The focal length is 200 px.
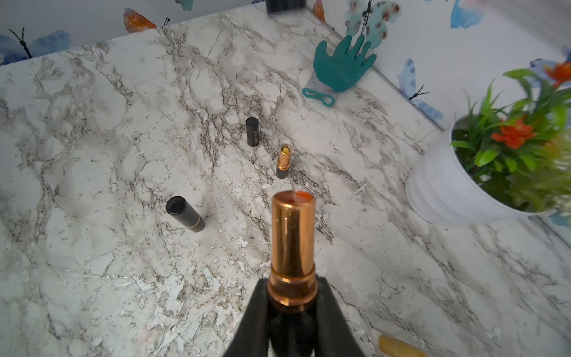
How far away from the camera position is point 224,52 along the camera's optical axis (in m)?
0.43

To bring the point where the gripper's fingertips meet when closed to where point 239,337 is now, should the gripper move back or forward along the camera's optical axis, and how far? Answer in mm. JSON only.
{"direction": "back", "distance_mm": 32}

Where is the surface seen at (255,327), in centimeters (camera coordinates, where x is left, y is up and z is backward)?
(1.0, -4.7, -6.7)

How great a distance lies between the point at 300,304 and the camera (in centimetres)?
7.4

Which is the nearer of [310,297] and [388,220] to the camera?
[310,297]

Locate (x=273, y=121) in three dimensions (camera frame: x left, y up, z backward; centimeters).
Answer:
(2.4, 9.4, -36.4)

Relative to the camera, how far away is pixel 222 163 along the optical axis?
1.037 feet

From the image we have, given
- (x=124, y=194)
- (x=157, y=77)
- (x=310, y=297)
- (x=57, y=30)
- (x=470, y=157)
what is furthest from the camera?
(x=57, y=30)

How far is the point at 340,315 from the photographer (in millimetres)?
72

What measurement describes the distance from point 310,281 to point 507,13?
18.67 inches

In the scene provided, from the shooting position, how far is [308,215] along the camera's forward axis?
0.230 feet

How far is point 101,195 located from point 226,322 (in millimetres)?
232

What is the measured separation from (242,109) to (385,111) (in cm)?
28.9

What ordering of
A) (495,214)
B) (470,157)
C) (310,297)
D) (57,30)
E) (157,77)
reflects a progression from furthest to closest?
(57,30) → (157,77) → (470,157) → (495,214) → (310,297)

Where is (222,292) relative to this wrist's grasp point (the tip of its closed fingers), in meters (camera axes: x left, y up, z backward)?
(0.079, -0.080, -0.147)

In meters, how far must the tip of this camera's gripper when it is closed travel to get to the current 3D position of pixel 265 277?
0.18

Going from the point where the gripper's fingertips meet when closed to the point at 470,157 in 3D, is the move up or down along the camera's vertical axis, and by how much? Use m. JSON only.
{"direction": "up", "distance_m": 0.074}

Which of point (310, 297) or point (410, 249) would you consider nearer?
point (310, 297)

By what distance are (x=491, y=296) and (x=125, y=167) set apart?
0.55 metres

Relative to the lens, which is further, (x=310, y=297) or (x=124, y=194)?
(x=124, y=194)

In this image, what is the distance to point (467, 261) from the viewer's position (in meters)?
0.30

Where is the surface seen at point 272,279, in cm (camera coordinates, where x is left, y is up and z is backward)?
(0.5, -3.7, -7.8)

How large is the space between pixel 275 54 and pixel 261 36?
0.07m

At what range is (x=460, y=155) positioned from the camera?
0.825ft

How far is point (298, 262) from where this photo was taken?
0.07 m

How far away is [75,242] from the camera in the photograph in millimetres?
246

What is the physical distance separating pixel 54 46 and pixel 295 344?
2.195ft
